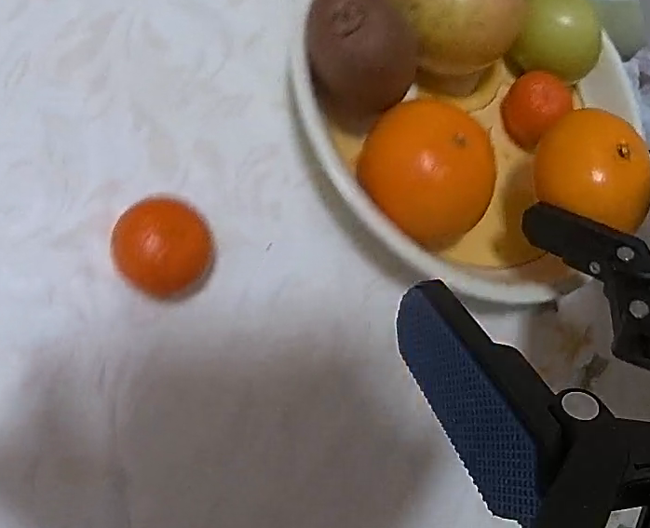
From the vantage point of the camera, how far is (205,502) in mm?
208

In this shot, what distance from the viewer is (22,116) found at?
0.701ft

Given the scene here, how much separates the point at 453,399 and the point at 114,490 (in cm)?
15.0

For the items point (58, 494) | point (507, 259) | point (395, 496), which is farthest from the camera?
point (507, 259)

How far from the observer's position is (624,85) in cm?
28.2

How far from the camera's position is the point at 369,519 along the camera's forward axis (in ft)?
0.74

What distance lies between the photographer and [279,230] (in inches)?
9.44

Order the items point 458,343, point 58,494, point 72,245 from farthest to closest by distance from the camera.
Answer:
1. point 72,245
2. point 58,494
3. point 458,343

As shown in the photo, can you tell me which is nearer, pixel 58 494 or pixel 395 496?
pixel 58 494

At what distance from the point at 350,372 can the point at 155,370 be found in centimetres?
7.8

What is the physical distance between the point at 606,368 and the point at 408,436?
120mm

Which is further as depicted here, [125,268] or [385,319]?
[385,319]

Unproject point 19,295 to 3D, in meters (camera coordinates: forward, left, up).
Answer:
(0.200, 0.116, -0.017)

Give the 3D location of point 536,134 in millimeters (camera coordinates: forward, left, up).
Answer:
(265, -106, 56)

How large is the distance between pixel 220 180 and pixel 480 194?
107 millimetres

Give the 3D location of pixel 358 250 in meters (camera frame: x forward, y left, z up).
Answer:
(0.249, -0.014, 0.006)

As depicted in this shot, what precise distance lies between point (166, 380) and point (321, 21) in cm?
15.0

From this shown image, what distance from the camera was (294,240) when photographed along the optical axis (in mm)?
241

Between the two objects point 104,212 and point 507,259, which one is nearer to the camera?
point 104,212

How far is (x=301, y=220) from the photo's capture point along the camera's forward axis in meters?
0.24

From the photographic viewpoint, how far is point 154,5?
24.4 centimetres

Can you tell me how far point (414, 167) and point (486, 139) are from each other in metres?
0.04

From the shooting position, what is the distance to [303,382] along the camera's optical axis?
229 millimetres
